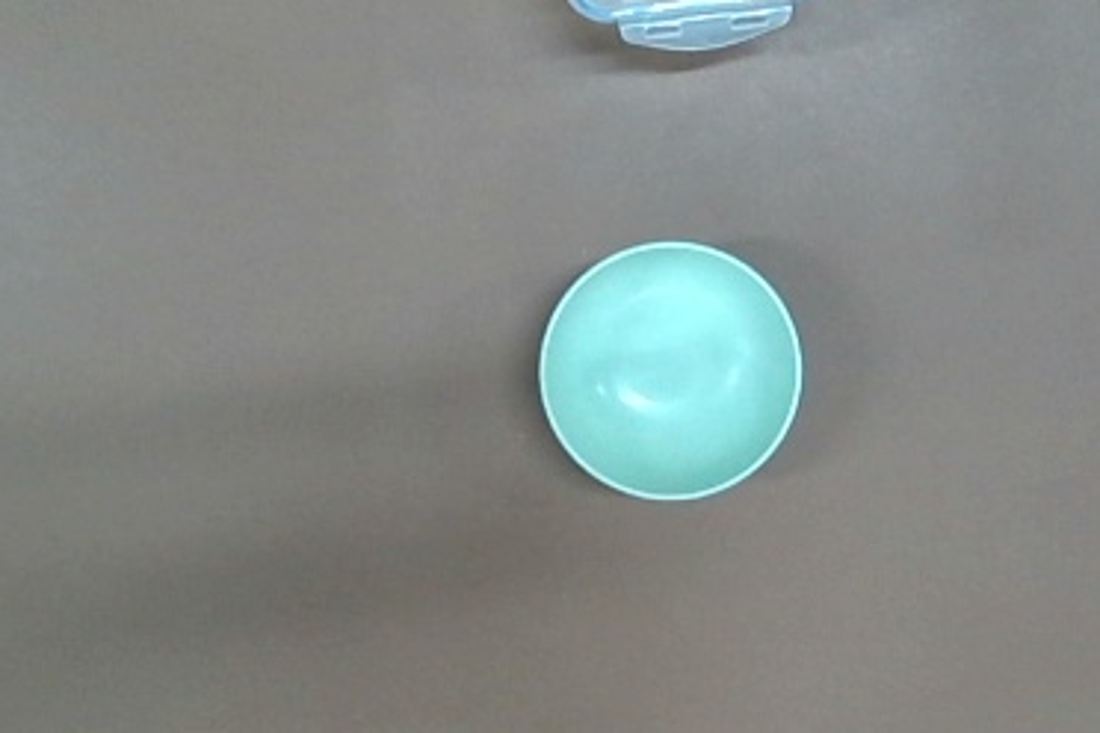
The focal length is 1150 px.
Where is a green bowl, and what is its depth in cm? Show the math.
Pixel: (669, 350)
Opposite edges: (539, 370), (799, 370)
Size in pixels = 799 - 539 = 260 px
True size ≈ 13.8 cm
Distance from the camera = focal length × true size / size in pixels = 1150 × 13.8 / 260 = 61.0 cm
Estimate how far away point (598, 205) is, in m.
0.620
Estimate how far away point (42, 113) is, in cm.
61.4
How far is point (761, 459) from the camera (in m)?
0.602
